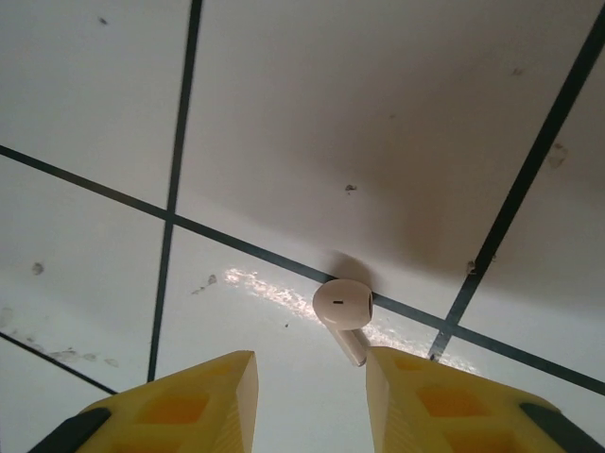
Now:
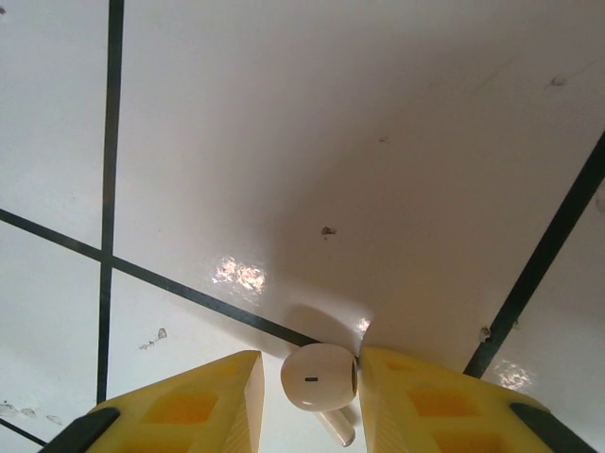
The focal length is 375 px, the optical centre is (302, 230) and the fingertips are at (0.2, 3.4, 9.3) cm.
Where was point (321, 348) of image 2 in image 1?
[346, 283]
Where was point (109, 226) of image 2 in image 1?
[174, 189]
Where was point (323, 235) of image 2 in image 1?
[347, 191]
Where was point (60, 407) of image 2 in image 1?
[117, 351]
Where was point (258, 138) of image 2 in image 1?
[299, 116]
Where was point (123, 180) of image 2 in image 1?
[189, 152]
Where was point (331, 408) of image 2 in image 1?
[351, 327]
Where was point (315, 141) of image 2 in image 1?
[342, 117]
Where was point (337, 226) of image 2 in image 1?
[358, 183]
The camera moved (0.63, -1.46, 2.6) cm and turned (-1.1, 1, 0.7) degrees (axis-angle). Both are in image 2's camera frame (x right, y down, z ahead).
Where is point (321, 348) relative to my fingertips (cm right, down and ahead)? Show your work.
Same point in image 1: (346, 283)
Lens distortion: small
Without the rotation = (346, 283) rotated by (1.1, -1, -0.7) degrees = (340, 275)
Shift in y = 275 - 348 = -73 px
Pixels from centre = 275 - 230 = 45 px
Depth = (focal length × move down - pixels from centre × move ahead) / shift = (375 × (-1.46) - 45 × 2.6) / (-73) = (-547.5 - 117) / (-73) = -664.5 / (-73) = 9.1 cm
Right of the camera = (x - centre x) × depth / focal length = (321 - 302) × 9.1 / 375 = 0.5 cm
Down from the camera = (y - centre y) × depth / focal length = (348 - 230) × 9.1 / 375 = 2.9 cm
From the fingertips = (right, down, depth) - fingertips = (0.5, 2.9, 9.1) - (0.2, 3.4, 9.3) = (0.3, -0.5, -0.2) cm
Between the fingers? yes
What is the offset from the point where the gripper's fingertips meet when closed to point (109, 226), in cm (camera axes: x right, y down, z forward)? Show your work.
Same point in image 1: (174, 189)
Lens distortion: small
Without the rotation = (174, 189) rotated by (1.1, -1, -0.7) degrees = (166, 183)
Shift in x = 166 - 109 = 57 px
Pixels from centre = 166 - 302 = -136 px
Depth = (focal length × move right - pixels from centre × move ahead) / shift = (375 × 0.63 - (-136) × 2.6) / 57 = (236.25 - (-353.6)) / 57 = 589.85 / 57 = 10.3 cm
Right of the camera = (x - centre x) × depth / focal length = (109 - 302) × 10.3 / 375 = -5.3 cm
Down from the camera = (y - centre y) × depth / focal length = (226 - 230) × 10.3 / 375 = -0.1 cm
From the fingertips = (right, down, depth) - fingertips = (-5.3, -0.1, 10.3) - (0.2, 3.4, 9.3) = (-5.5, -3.5, 1.0) cm
Between the fingers? no
